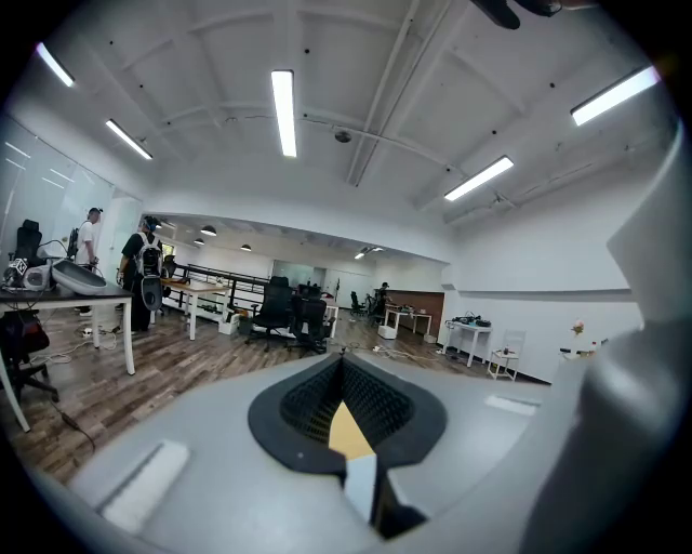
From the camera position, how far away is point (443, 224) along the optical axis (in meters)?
3.742

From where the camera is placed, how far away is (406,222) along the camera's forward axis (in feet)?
11.640

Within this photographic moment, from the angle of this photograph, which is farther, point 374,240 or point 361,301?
point 361,301

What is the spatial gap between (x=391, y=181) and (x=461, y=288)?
2.984m

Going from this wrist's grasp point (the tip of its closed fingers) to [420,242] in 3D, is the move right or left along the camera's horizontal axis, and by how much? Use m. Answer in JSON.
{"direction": "right", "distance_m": 1.836}

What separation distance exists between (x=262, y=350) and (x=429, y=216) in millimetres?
4530

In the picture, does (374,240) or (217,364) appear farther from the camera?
(374,240)

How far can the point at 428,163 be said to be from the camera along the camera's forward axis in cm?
244.0

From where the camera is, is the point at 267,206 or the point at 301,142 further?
the point at 267,206

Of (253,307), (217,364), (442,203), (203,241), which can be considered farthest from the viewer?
(203,241)

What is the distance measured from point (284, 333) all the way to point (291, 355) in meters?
0.738

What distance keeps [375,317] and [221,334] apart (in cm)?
467.1

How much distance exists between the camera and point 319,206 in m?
3.228

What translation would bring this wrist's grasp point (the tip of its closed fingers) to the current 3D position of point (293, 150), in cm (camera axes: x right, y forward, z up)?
(-65.7, 176.6, 173.7)

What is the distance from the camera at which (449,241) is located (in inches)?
146.38

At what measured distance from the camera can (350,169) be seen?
290.0cm

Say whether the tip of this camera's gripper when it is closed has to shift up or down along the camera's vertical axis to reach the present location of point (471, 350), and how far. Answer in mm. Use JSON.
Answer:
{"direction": "down", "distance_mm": 1370}

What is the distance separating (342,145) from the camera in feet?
8.243

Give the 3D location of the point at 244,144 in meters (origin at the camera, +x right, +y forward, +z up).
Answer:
(-2.020, 2.596, 2.728)

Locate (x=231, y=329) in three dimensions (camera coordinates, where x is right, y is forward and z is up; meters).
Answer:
(-1.913, 2.475, -0.974)

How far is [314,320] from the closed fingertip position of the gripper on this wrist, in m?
2.147

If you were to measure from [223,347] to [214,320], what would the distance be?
1.229m

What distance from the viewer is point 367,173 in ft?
9.756

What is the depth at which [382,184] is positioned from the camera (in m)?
3.349

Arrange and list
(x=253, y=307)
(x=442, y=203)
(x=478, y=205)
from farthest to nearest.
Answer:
(x=442, y=203)
(x=478, y=205)
(x=253, y=307)

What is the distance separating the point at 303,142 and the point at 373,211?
6.571 feet

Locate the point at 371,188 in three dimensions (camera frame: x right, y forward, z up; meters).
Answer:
(0.692, 3.459, 1.955)
